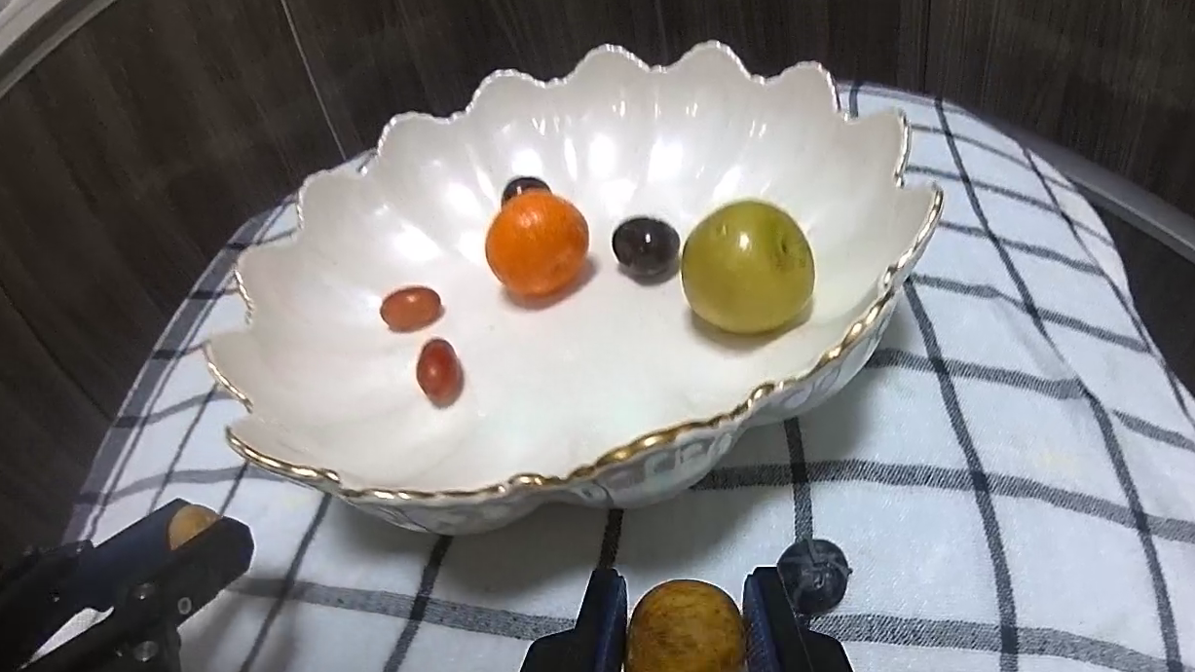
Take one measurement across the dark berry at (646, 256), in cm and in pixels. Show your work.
Physical size ~ 2.7 cm
Edge pixels: (646, 216), (646, 280)
Apparent size = 280 - 216 = 64 px
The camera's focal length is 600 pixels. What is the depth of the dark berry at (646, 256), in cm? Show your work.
Distance from the camera = focal length * physical size / apparent size = 600 * 2.7 / 64 = 25.3 cm
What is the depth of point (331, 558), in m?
0.190
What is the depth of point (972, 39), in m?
0.405
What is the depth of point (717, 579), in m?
0.173
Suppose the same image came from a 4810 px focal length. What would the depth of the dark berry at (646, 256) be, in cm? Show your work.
Distance from the camera = focal length * physical size / apparent size = 4810 * 2.7 / 64 = 202.9 cm
